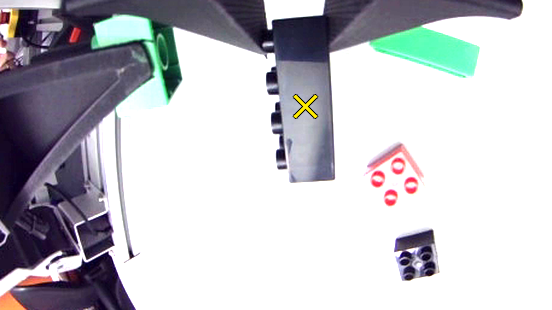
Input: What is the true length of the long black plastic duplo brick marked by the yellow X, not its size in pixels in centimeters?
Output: 7.1 cm
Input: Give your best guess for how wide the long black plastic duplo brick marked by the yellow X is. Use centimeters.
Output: 2.2 cm
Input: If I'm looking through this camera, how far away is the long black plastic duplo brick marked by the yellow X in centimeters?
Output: 11.3 cm
